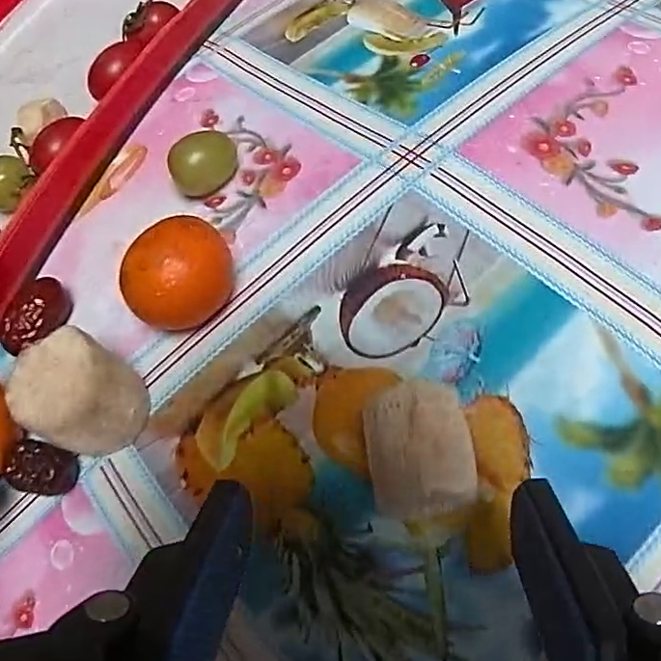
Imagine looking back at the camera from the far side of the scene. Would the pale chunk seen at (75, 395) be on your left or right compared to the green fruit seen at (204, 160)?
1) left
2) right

2

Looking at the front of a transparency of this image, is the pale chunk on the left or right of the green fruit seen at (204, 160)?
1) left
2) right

1

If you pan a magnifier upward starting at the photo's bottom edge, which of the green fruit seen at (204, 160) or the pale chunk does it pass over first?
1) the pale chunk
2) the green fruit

1

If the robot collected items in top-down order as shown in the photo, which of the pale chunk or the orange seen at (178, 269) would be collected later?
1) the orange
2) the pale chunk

2

